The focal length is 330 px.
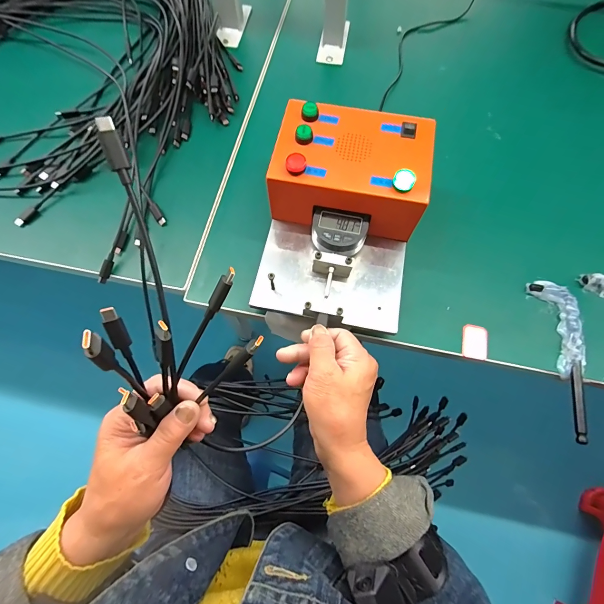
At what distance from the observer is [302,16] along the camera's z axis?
0.535 meters

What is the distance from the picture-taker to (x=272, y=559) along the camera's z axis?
22.9cm

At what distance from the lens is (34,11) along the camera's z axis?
0.526 metres

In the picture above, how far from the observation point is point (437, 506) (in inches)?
55.97

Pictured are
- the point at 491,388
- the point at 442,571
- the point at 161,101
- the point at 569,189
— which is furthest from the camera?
the point at 491,388

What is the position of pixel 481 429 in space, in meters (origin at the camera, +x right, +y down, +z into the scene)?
(0.754, 0.535, 1.393)

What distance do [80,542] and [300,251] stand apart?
289 mm

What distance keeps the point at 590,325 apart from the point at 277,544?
0.391m

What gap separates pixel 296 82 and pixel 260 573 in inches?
22.52

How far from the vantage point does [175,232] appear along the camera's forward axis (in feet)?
1.283

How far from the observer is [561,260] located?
53.5 centimetres

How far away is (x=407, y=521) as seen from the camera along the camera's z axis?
0.810ft

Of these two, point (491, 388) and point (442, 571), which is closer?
point (442, 571)

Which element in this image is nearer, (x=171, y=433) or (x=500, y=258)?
(x=171, y=433)

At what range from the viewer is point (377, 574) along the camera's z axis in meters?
0.225

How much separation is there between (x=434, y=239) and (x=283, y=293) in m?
0.444

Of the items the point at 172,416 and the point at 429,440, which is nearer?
the point at 172,416

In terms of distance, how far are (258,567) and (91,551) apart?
10.9 centimetres

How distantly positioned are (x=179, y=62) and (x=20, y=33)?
301 millimetres

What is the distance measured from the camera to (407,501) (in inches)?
10.03

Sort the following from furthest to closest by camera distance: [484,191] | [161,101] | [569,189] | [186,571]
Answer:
1. [484,191]
2. [569,189]
3. [161,101]
4. [186,571]

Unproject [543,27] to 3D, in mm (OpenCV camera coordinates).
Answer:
(384, -436, 527)

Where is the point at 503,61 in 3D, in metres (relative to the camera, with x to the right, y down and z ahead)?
(0.325, -0.388, 0.534)
